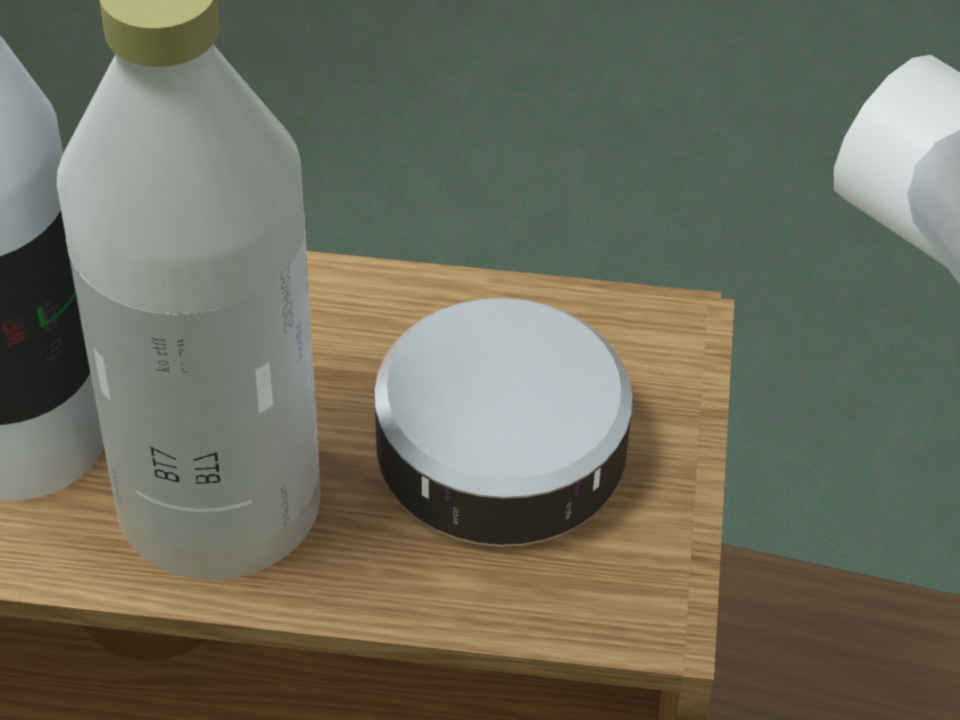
the bottle located at (193, 297) to the can located at (502, 421) straight line: 0.14 m
estimated 3D distance, the surface at (733, 387) to the surface at (827, 24): 0.61 m
the bottle located at (193, 297) depth estimate: 0.59 m
camera-to-can located at (502, 421) distance: 0.69 m
distance camera to the surface at (248, 74): 2.54 m
closest to lens, the surface at (100, 450) or the surface at (733, 387): The surface at (100, 450)
the surface at (530, 177) depth value: 2.44 m
sensor-to-surface at (725, 71) distance: 2.56 m
